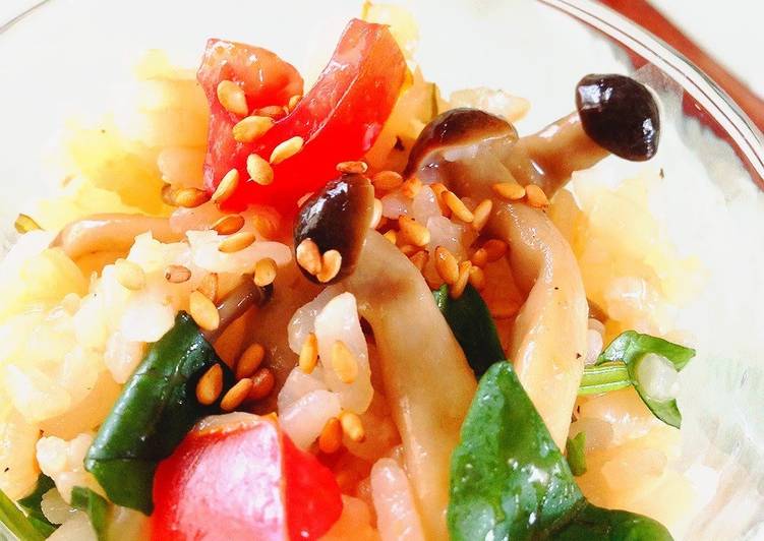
Prompt: How far is the red tomato wedge @ (312, 119) from me, looking through this camera?
1. 11 centimeters 2. 6 centimeters
Response: 1

Prompt: how far is it the toasted sesame seed @ (344, 362) to the red tomato wedge @ (312, 119)
1. 2 centimeters 2. 1 centimeter
Response: 1

